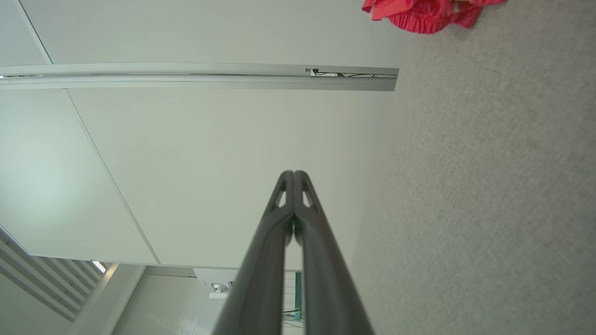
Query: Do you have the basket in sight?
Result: No.
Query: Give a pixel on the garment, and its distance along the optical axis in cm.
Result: [427, 13], 18 centimetres
